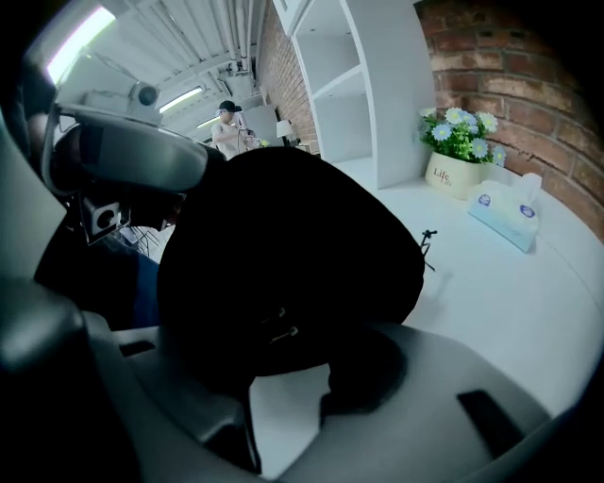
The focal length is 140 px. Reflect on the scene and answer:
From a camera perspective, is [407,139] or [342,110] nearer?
[407,139]

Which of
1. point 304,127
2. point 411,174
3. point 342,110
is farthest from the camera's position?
point 304,127

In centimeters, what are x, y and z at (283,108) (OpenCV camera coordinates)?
(-24.6, -179.8, 156.9)

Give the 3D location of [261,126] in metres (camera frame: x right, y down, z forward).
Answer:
(-0.625, -1.771, 1.882)

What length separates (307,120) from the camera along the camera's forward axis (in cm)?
113.3

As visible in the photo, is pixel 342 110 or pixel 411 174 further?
pixel 342 110

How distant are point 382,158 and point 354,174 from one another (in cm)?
13.7

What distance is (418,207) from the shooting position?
218mm

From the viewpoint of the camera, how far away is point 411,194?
24.7cm

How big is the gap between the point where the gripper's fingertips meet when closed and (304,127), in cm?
168.6

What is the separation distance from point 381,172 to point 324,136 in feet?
0.93

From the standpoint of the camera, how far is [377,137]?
22.1cm

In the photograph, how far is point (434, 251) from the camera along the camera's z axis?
150mm

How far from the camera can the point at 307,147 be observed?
101.3 centimetres

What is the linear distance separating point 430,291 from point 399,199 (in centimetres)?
19.7

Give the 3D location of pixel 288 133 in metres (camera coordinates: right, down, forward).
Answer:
(-0.152, -1.225, 1.441)

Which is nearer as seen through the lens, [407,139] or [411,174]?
[407,139]

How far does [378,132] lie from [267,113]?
2.46 meters

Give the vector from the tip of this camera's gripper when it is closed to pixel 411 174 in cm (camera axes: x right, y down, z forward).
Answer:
(28.2, -21.3, 18.3)

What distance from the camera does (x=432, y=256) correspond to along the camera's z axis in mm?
146

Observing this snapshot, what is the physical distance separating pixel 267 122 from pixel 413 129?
2.43m

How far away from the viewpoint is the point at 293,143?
4.206 feet

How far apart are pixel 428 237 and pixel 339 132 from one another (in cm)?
46.2

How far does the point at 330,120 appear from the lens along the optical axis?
15.79 inches

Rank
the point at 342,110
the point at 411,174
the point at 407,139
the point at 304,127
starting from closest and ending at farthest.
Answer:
the point at 407,139 < the point at 411,174 < the point at 342,110 < the point at 304,127
